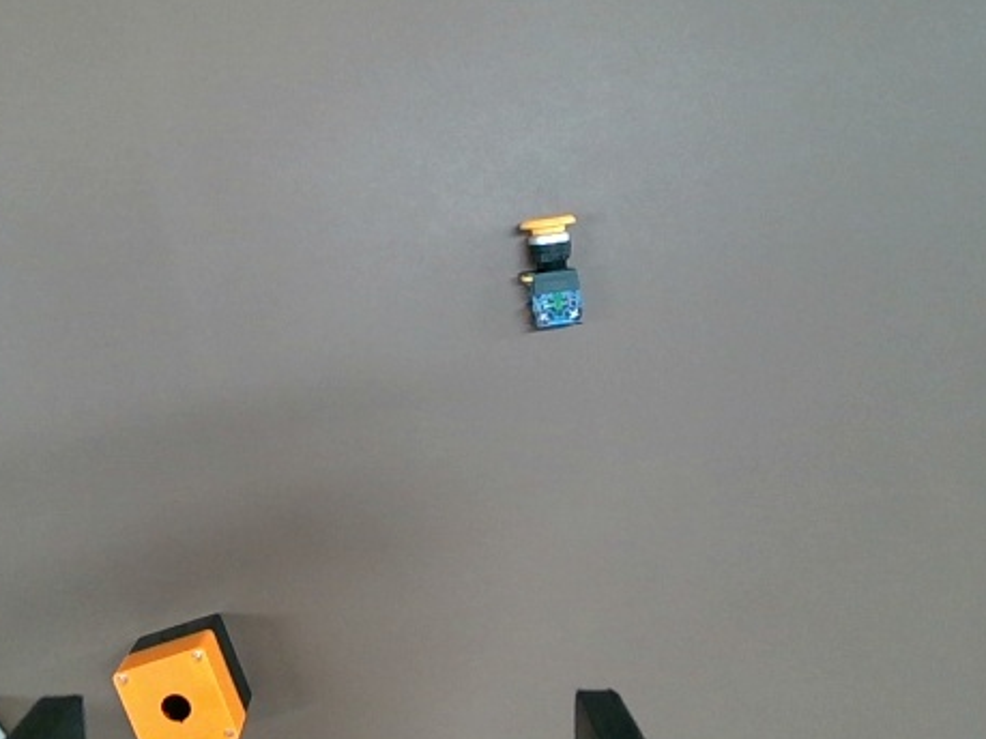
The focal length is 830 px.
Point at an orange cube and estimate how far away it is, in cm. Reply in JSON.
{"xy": [185, 692], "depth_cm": 59.7}
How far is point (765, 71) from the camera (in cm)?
58.5
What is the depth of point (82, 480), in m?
0.635
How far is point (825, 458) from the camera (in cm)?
62.9
